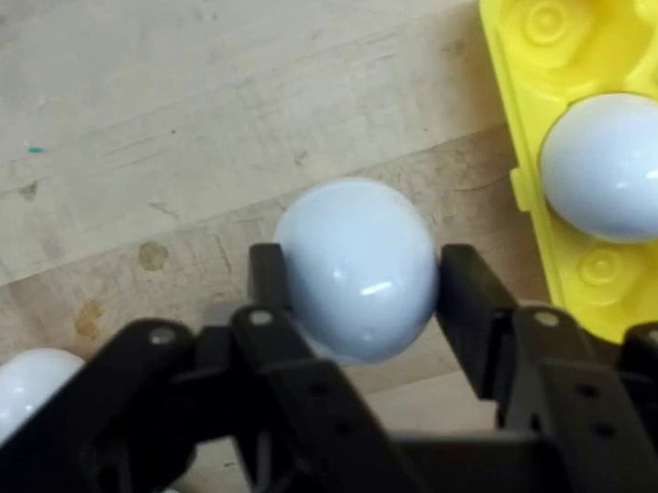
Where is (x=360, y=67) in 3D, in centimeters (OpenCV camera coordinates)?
(1.1, -6.5, 24.2)

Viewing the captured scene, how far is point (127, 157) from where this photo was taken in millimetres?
247

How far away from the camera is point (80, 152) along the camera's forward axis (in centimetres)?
24.5

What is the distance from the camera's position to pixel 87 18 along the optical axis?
23.0 centimetres

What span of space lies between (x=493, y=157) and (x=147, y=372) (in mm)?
182

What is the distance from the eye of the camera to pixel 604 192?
0.198 meters

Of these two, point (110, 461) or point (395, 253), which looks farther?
point (395, 253)

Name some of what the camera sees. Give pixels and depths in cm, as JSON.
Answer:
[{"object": "white egg", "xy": [357, 264], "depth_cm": 17.1}]

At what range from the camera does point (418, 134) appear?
0.251m

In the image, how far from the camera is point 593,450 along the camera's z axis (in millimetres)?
91

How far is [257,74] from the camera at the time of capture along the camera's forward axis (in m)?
0.240

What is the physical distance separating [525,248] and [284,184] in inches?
3.75

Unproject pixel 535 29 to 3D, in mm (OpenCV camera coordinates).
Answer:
(70, -75, 237)

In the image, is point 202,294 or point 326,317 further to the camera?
point 202,294

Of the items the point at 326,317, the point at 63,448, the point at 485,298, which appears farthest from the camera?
the point at 326,317

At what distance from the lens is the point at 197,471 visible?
0.964 feet
